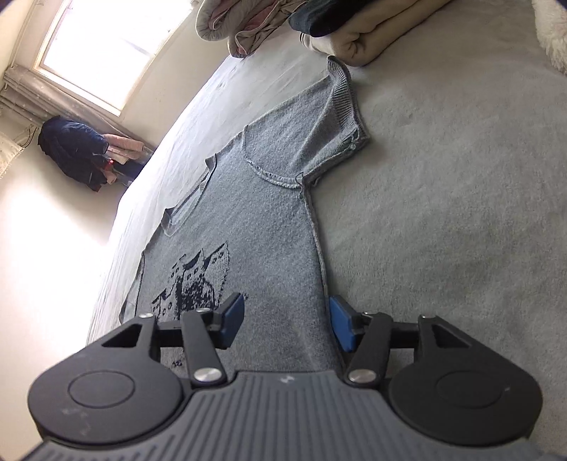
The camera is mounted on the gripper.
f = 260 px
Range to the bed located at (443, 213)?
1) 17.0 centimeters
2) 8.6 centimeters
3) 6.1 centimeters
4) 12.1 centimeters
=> 4
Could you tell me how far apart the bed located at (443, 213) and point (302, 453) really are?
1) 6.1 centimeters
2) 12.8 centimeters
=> 2
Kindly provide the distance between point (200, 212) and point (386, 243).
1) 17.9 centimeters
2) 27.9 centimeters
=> 2
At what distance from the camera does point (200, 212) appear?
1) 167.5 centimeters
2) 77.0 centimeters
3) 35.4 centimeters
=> 3
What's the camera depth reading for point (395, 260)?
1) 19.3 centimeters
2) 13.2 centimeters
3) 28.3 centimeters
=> 2
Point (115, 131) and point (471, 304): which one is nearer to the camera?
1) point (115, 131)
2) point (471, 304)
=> 2
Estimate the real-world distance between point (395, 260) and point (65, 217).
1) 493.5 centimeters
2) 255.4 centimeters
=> 2
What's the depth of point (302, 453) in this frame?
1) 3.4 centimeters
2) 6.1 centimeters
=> 1
